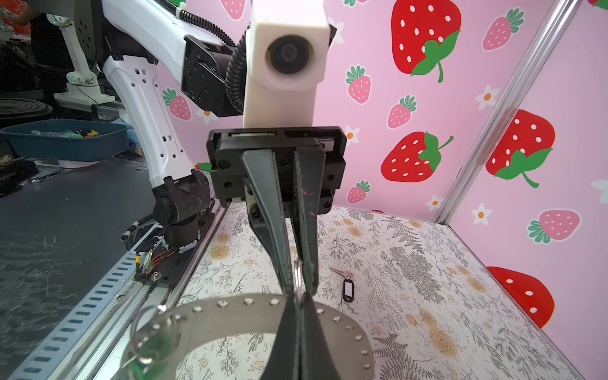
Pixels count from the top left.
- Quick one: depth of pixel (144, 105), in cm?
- 34.1 centimeters
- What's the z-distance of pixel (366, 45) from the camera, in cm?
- 55.8 centimeters
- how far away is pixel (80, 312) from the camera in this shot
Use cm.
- 31.4 centimeters
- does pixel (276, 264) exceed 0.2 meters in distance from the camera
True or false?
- false
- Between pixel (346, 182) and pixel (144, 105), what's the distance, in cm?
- 57.6 centimeters
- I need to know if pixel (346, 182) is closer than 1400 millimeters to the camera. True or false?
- true
